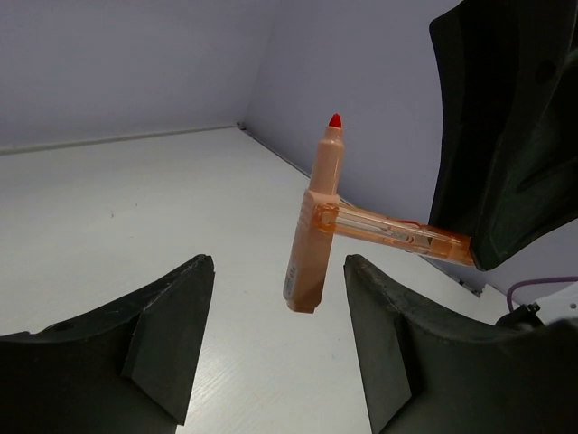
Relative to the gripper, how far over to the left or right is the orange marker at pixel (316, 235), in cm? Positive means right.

+1.5

